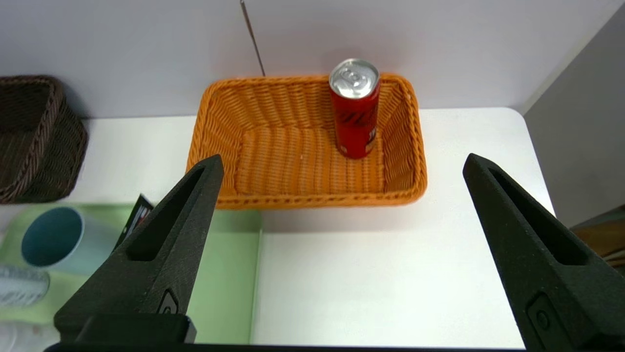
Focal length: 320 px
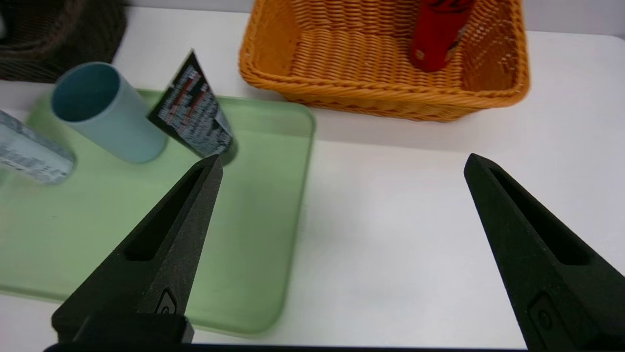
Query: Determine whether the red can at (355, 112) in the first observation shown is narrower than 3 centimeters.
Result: No.
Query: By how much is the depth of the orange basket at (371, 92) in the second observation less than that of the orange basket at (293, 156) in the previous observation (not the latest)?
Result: 17.5 centimeters.
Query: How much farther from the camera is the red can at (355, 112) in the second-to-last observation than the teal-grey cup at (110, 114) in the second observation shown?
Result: 6.5 centimeters.
